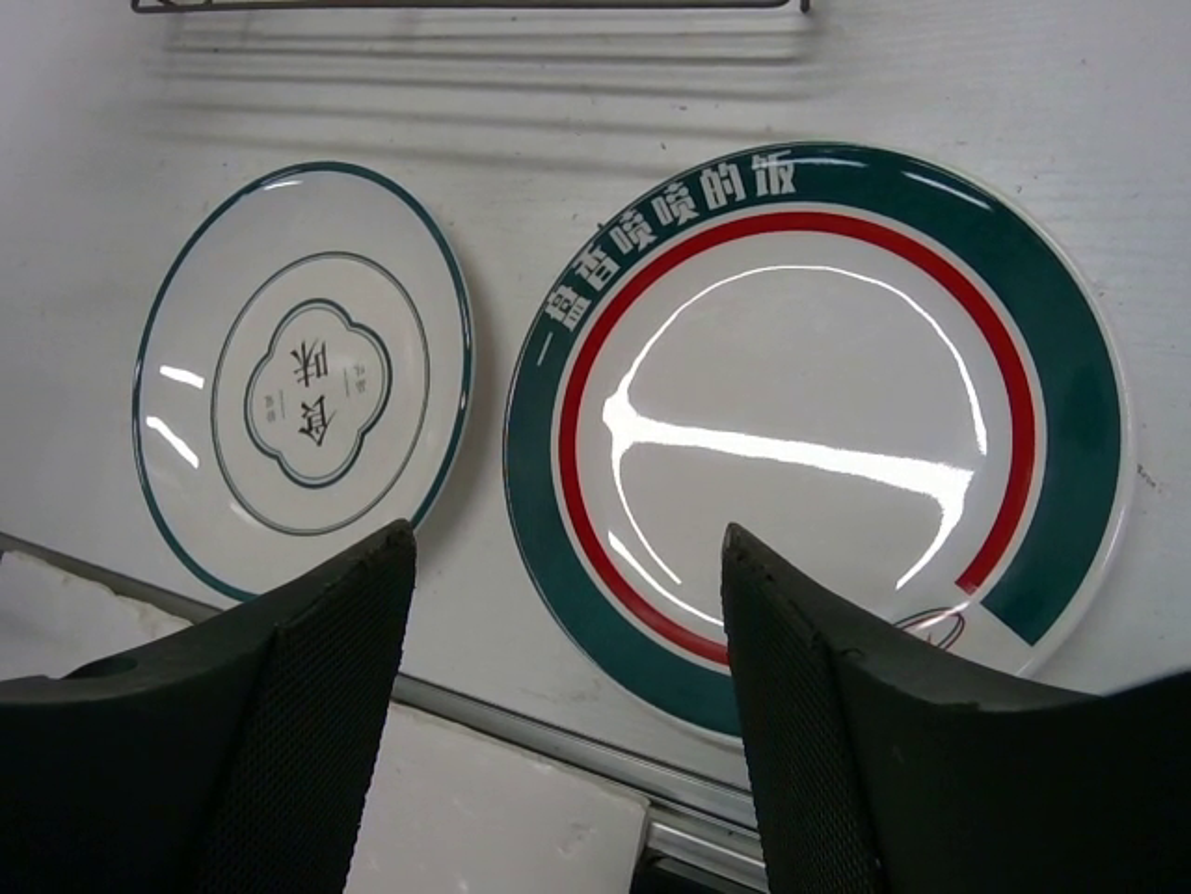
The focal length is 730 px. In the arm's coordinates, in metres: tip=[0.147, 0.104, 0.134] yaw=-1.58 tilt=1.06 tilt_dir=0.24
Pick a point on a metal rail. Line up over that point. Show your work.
Metal rail: pixel (540, 727)
Where the gripper would land: (716, 543)
Offset right in the image ≈ -0.073 m
Offset up in the image ≈ -0.073 m
Image right, in the arm's axes = (cos(yaw), sin(yaw)) = (cos(-1.58), sin(-1.58)) = (-0.009, -1.000)
Image up, in the arm's axes = (-sin(yaw), cos(yaw)) = (1.000, -0.009)
Move = offset right * image right + offset up * image up = -0.073 * (-0.009, -1.000) + (-0.073) * (1.000, -0.009) = (-0.072, 0.074) m
New position = tip + move = (0.147, 0.104) + (-0.072, 0.074) = (0.075, 0.178) m
Length of the move = sqrt((-0.072)^2 + 0.074^2) = 0.103 m
Already lined up (within 0.02 m)? 0.103 >= 0.02, so no
